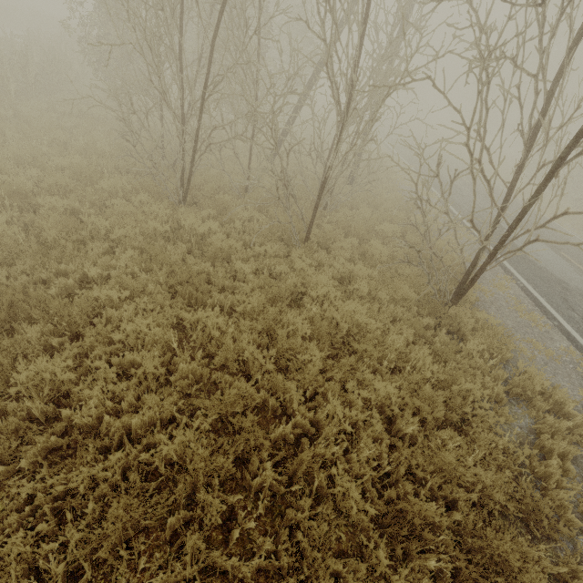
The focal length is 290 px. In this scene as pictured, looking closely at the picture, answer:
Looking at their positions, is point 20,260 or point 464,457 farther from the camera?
point 20,260

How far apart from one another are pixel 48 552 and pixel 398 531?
3421 mm

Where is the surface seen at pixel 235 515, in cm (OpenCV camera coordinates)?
(-64, 254, 331)

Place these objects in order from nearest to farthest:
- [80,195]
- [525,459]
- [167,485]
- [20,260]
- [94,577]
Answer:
[94,577] → [167,485] → [525,459] → [20,260] → [80,195]

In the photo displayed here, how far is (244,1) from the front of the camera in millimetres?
6730

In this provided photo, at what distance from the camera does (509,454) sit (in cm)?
460

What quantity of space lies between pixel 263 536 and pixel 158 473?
1410 millimetres

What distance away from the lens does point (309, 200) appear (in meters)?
10.3

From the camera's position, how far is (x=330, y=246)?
8211 mm

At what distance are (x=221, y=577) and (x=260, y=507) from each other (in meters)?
0.68

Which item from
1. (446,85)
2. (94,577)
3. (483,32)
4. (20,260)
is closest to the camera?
(94,577)

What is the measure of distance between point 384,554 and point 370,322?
327 centimetres

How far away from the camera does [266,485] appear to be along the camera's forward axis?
10.9ft

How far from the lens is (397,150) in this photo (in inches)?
868

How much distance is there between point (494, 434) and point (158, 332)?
212 inches

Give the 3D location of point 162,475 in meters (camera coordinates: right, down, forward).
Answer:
(-1.52, 2.18, 3.44)

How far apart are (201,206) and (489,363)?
7.81 metres

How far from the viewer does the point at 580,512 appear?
4051 mm

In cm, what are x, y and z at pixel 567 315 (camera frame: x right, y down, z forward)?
(761, 66, 802)

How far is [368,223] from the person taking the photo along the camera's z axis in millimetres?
9922

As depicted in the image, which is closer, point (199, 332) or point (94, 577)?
point (94, 577)

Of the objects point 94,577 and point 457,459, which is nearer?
point 94,577
